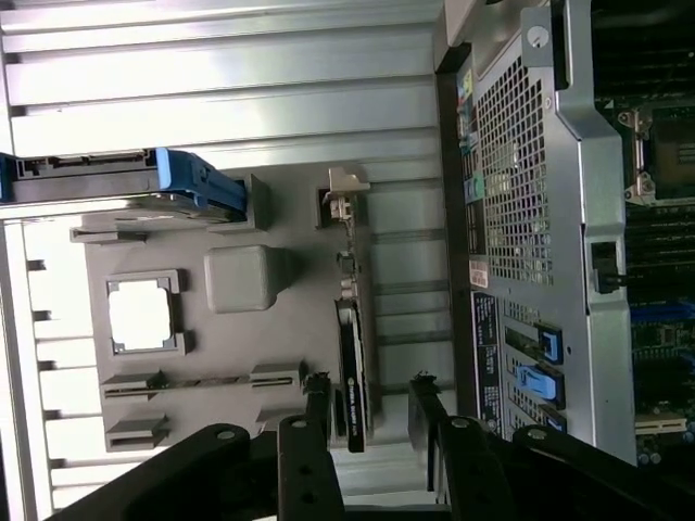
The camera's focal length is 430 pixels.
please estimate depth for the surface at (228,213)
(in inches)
10.5 in or so.
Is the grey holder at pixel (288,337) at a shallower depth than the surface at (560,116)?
No
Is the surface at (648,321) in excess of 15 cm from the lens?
Yes
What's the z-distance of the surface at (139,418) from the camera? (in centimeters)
About 32.6 cm.
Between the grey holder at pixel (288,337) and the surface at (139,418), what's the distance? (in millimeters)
I'd say 131 mm.
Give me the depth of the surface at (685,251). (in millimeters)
Maybe 310 mm.
